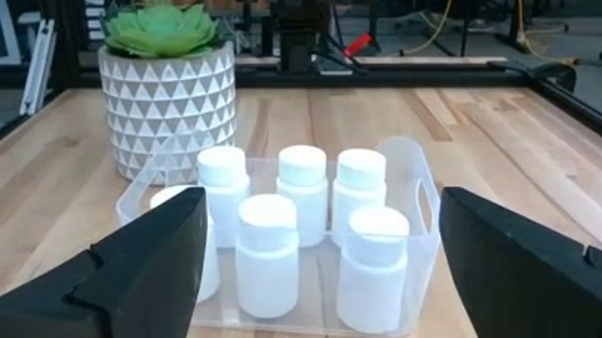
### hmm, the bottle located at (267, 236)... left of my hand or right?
left

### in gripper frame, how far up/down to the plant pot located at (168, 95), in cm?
down by 6.4 centimetres

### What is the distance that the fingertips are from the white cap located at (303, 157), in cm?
approximately 23.6 centimetres

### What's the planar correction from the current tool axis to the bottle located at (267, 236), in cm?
left by 2.3 centimetres, down by 8.7 centimetres

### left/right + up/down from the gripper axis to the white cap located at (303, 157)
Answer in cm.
left by 0.2 centimetres, down by 8.1 centimetres

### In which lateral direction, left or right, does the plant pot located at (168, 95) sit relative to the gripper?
left

